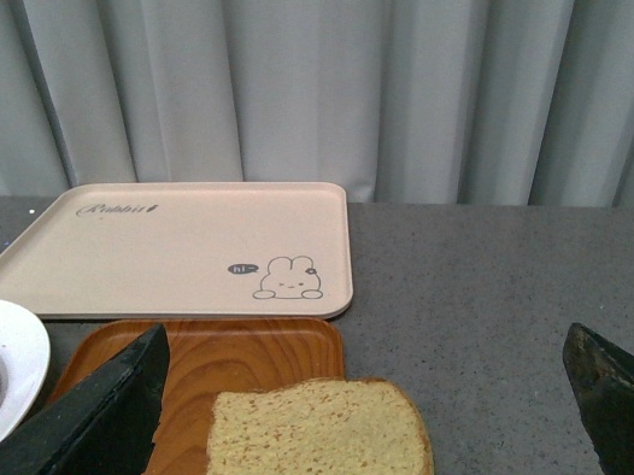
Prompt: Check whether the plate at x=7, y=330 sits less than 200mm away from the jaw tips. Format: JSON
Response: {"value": false}

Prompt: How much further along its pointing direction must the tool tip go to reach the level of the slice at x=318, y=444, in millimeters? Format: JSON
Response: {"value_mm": 117}

